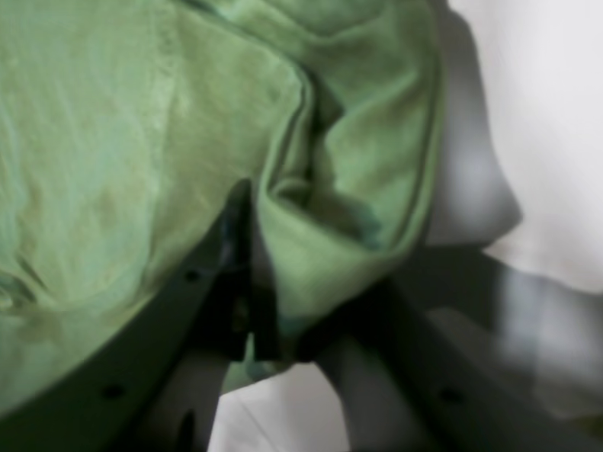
Prompt: Depth to the spot at pixel (398,140), please. Answer in mm.
Response: approx. 85 millimeters

Prompt: what is distance of the spot at pixel (577,48) to the camera
Answer in mm.
Response: approx. 78 millimeters

Prompt: Between the spot at pixel (395,123) and the spot at pixel (460,8), what's the distance (mm)?
Response: approx. 26 millimeters

